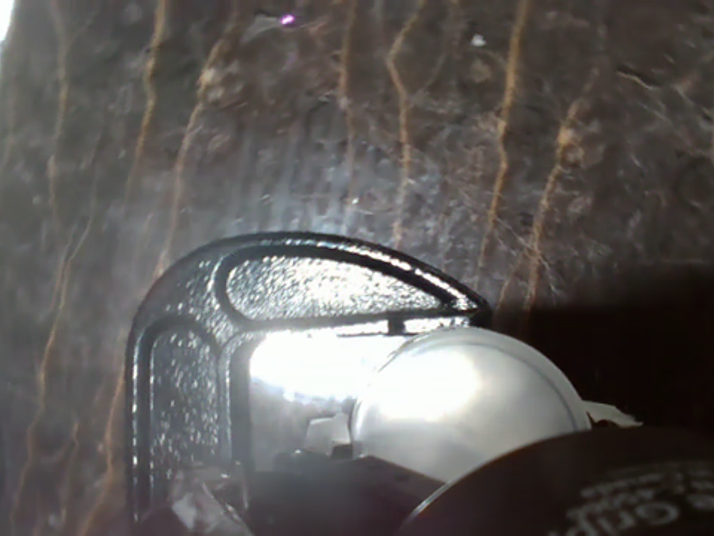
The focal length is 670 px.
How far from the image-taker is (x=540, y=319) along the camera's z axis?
0.263 meters

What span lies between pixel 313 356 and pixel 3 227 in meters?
0.141

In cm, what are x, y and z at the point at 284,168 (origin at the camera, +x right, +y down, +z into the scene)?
(-2.9, -4.0, 27.3)

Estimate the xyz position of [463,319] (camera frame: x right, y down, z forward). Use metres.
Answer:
(0.039, 0.019, 0.247)

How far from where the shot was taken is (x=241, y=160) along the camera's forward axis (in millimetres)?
275

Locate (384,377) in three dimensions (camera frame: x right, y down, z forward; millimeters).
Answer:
(8, 32, 195)

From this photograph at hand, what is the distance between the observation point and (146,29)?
0.281 metres

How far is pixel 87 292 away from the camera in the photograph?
0.274 metres

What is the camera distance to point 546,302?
26.4 cm

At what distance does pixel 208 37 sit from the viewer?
11.01 inches

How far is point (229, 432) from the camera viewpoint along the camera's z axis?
257mm

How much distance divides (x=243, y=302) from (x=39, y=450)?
0.345ft

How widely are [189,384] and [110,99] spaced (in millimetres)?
124

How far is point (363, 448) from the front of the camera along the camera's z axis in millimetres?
193

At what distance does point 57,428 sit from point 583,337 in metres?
0.212

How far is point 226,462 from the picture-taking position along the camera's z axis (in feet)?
0.841

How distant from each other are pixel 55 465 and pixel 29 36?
17.9 cm

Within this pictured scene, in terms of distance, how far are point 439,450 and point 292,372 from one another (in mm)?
90
